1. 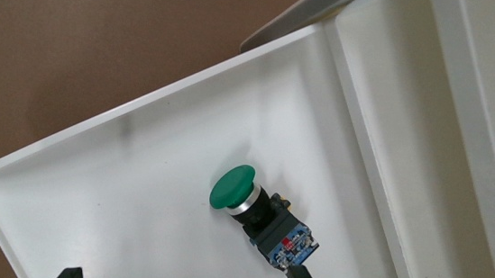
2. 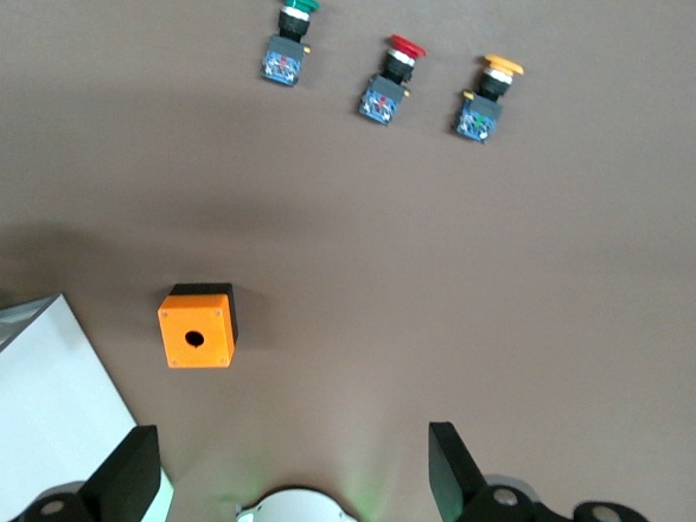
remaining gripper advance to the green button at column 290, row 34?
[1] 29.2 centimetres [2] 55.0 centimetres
[1] 29.2 centimetres
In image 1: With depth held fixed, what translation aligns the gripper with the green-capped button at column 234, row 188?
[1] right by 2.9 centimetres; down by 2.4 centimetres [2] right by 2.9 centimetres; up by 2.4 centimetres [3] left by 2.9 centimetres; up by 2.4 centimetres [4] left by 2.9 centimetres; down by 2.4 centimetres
[2] right by 2.9 centimetres; up by 2.4 centimetres
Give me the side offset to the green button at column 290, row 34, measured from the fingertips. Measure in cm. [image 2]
Left by 1.8 centimetres.
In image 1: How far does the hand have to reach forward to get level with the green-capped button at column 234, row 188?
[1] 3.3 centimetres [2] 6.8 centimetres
[2] 6.8 centimetres
